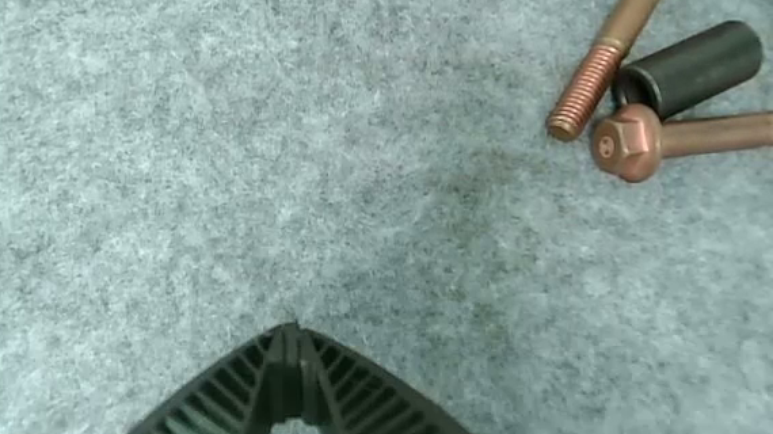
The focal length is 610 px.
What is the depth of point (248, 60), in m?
0.178
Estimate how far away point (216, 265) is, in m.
0.161
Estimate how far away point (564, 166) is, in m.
0.170
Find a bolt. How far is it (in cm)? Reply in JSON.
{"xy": [624, 26], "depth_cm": 17.4}
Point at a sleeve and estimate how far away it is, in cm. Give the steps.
Pixel: (692, 64)
Edge pixels: (674, 43), (699, 101)
Apparent span = sqrt((699 - 674)**2 + (101 - 43)**2) = 63 px
True span ~ 1.7 cm
Depth = focal length * true span / apparent span = 610 * 1.7 / 63 = 16.5 cm
